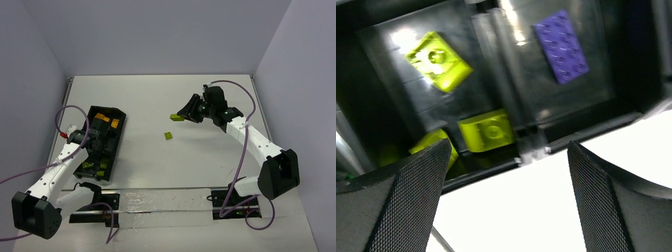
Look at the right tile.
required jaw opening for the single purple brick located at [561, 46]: 3 cm
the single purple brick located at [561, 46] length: 6 cm
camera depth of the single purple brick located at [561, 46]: 22 cm
